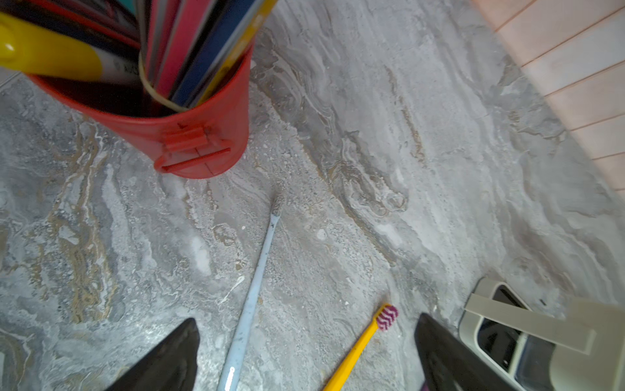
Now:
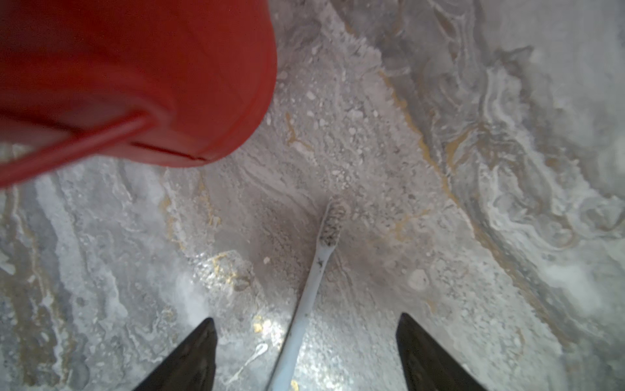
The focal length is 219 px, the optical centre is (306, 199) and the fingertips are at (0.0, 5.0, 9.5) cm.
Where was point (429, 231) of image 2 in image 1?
[324, 209]
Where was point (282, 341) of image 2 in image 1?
[252, 273]
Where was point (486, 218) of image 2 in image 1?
[349, 203]
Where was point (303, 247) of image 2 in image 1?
[263, 220]
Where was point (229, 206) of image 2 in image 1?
[223, 199]
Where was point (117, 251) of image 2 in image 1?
[153, 226]
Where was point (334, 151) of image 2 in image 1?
[277, 171]
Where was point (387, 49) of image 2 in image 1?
[299, 128]
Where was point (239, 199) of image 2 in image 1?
[228, 195]
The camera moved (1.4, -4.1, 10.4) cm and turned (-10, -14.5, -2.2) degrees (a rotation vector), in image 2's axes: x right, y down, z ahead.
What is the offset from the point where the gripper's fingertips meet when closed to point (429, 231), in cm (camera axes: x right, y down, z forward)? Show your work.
Match in image 1: (324, 209)
Lens distortion: small
Without the rotation = (324, 209) rotated by (10, 14.5, 2.2) degrees = (383, 172)
Shift in y = 172 - 231 = -59 px
Pixels from centre = 172 - 199 = -27 px
Depth = (focal length * move down - pixels from centre * move ahead) / shift = (219 * (-4.1) - (-27) * 10.4) / (-59) = (-897.9 - (-280.8)) / (-59) = -617.1 / (-59) = 10.5 cm
Right of the camera = (x - centre x) * depth / focal length = (429 - 306) * 10.5 / 219 = 5.9 cm
Down from the camera = (y - centre y) * depth / focal length = (231 - 199) * 10.5 / 219 = 1.5 cm
From the fingertips = (right, down, depth) - fingertips = (5.9, 1.5, 10.5) - (0.0, 5.0, 9.5) = (5.9, -3.5, 1.0) cm
Would closing now pinch that exact spot? no
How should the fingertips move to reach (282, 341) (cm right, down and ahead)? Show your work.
Match in image 1: (252, 273)
Lens distortion: small
Without the rotation = (252, 273) rotated by (10, 14.5, 2.2) degrees = (308, 230)
Shift in y = 230 - 341 = -111 px
Pixels from centre = 230 - 199 = 31 px
Depth = (focal length * move down - pixels from centre * move ahead) / shift = (219 * (-4.1) - 31 * 10.4) / (-111) = (-897.9 - 322.4) / (-111) = -1220.3 / (-111) = 11.0 cm
Right of the camera ≈ -1.2 cm
Down from the camera ≈ 6.6 cm
From the fingertips = (right, down, depth) - fingertips = (-1.2, 6.6, 11.0) - (0.0, 5.0, 9.5) = (-1.2, 1.6, 1.5) cm
Would closing now pinch that exact spot? no
